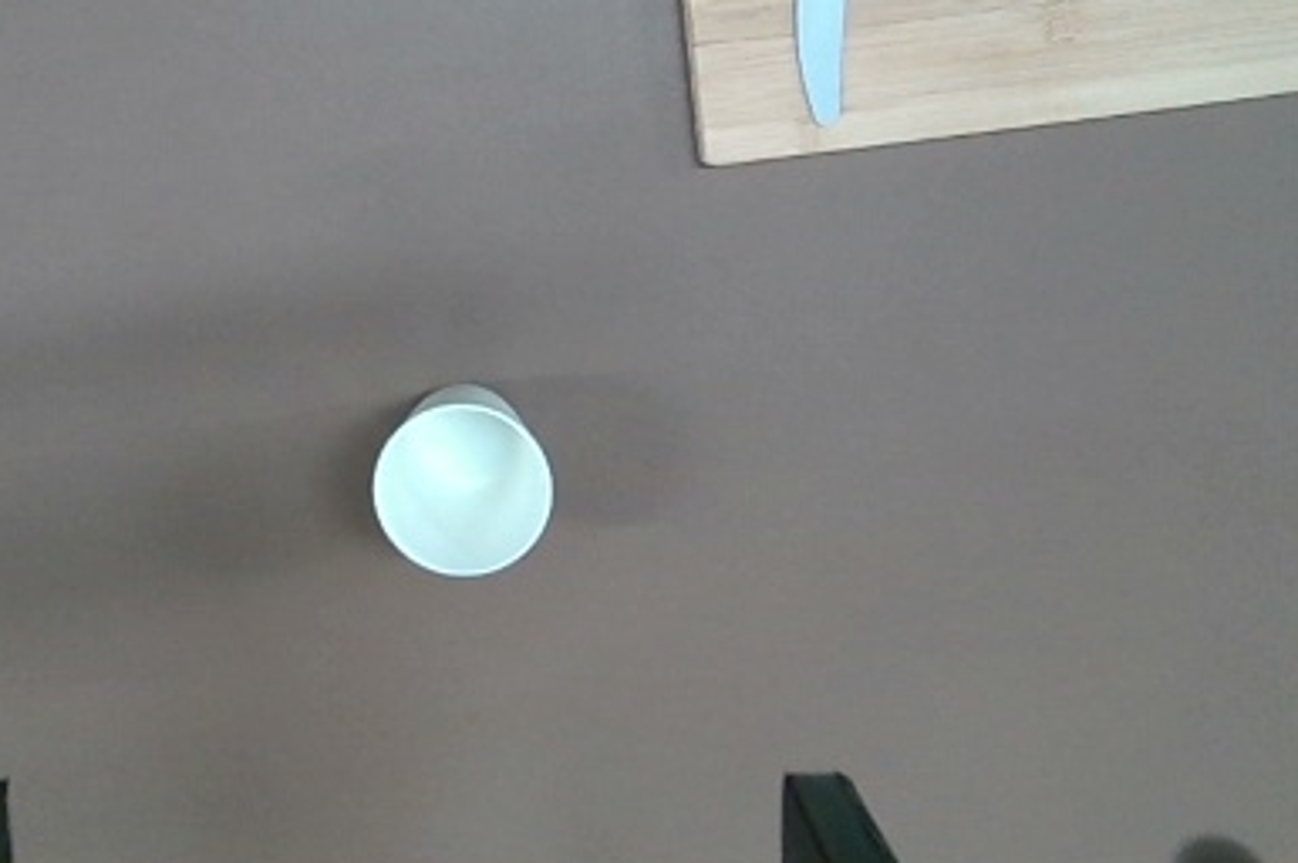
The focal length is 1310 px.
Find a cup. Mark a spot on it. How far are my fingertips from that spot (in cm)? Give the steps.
Where the fingertips would meet: at (397, 797), depth ~ 16.4 cm
Cup: at (463, 470), depth ~ 56.8 cm
Forward = object depth - fingertip depth = 56.8 - 16.4 = 40.4 cm
Right of the fingertips ~ 0.2 cm
Down from the fingertips ~ 0.5 cm
Total distance = sqrt(forward**2 + right**2 + down**2) = sqrt(40.4**2 + 0.2**2 + 0.5**2) = 40.4 cm
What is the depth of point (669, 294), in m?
0.626
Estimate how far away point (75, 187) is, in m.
0.616
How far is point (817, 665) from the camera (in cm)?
66.1
